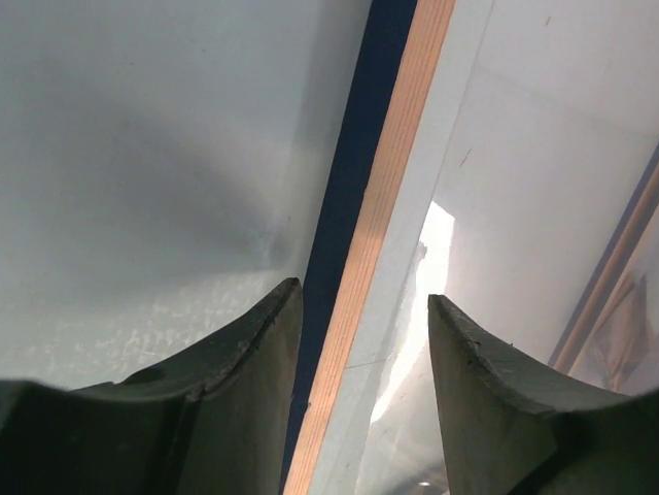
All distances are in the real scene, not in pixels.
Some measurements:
Please estimate how far the spot at pixel column 412, row 376 lies from the spot at pixel column 31, row 289.
The vector from the spot at pixel column 412, row 376 to the spot at pixel column 31, row 289 has a length of 0.193 meters.
What's the spatial distance between the spot at pixel column 321, row 276 and the spot at pixel column 411, row 450?
Between the spot at pixel column 321, row 276 and the spot at pixel column 411, row 450, the distance is 0.197 meters.
Of the two, the spot at pixel column 11, row 302 and the spot at pixel column 412, row 376, which one is farther back?
Of the pair the spot at pixel column 11, row 302 and the spot at pixel column 412, row 376, the one farther out is the spot at pixel column 412, row 376.
which is deeper the spot at pixel column 645, row 273 or the spot at pixel column 32, row 250
Between the spot at pixel column 645, row 273 and the spot at pixel column 32, row 250, the one lying at greater depth is the spot at pixel column 645, row 273.
Which one is more in the foreground, the spot at pixel column 321, row 276 or the spot at pixel column 31, row 289?
Of the spot at pixel column 321, row 276 and the spot at pixel column 31, row 289, the one in front from the camera's view is the spot at pixel column 31, row 289.
How far is the spot at pixel column 411, row 450 from me, looking through this camera?
The range from the camera to the spot at pixel column 411, row 450 is 0.301 meters.
I want to know how far the spot at pixel column 645, row 273 is from the spot at pixel column 11, row 302.
The Euclidean distance from the spot at pixel column 645, row 273 to the spot at pixel column 11, row 302 measures 0.586 meters.
